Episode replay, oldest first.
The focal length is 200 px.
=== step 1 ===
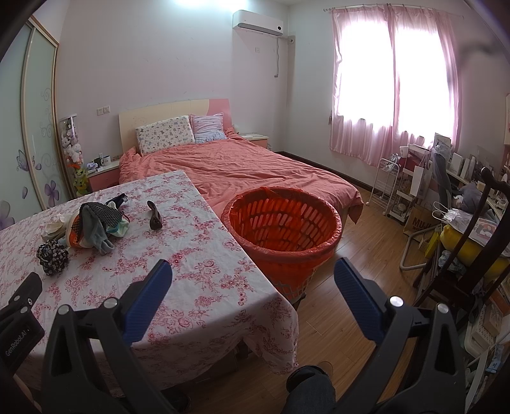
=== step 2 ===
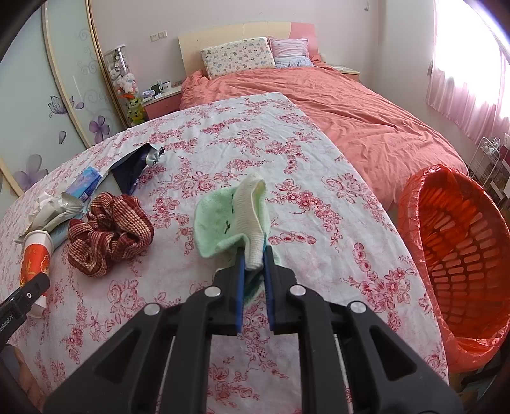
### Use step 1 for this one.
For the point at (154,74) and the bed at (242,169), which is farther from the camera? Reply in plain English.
Probably the point at (154,74).

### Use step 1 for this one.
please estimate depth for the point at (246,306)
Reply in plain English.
24 centimeters or so.

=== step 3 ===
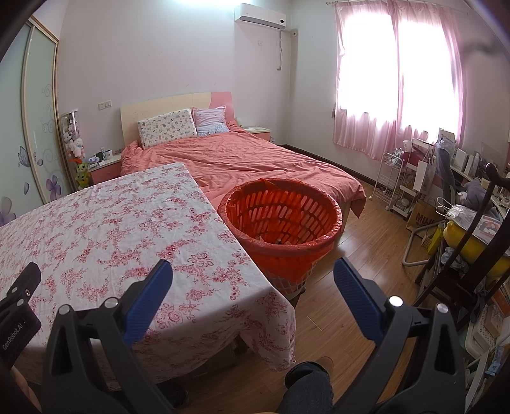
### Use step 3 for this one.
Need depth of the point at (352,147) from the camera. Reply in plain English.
Roughly 231 centimeters from the viewpoint.

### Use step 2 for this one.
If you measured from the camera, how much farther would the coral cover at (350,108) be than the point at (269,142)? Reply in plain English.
About 66 centimeters further away.

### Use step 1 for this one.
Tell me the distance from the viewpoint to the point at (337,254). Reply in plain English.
Depth: 135 centimeters.

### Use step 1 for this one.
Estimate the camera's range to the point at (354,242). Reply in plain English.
I'd say 146 centimeters.

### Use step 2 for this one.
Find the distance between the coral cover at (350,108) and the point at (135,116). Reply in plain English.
Close to 205 centimeters.

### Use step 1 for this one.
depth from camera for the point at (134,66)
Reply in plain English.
Roughly 158 centimeters from the viewpoint.

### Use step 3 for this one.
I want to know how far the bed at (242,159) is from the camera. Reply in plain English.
I'd estimate 150 centimeters.

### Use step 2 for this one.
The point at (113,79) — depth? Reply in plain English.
Looks like 129 centimeters.

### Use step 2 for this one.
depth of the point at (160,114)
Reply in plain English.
Maybe 161 centimeters.

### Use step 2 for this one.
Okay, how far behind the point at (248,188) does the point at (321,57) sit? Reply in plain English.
Close to 163 centimeters.

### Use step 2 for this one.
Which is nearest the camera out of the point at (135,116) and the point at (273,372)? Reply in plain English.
Pretty sure it's the point at (273,372).

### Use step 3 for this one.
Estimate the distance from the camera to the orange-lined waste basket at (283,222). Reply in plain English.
It's roughly 61 centimeters from the lens.

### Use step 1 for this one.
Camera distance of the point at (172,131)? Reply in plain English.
Somewhere near 204 centimeters.

